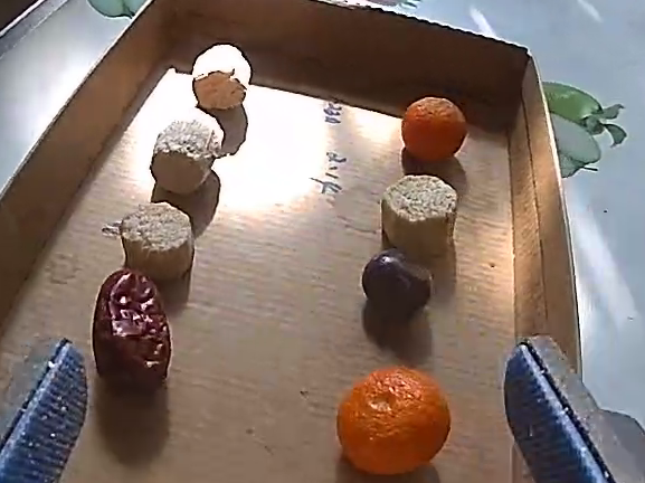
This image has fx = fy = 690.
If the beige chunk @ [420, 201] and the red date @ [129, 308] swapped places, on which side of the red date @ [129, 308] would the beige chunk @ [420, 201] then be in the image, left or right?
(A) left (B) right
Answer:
A
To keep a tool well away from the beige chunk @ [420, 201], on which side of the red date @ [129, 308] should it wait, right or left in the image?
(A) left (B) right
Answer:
A
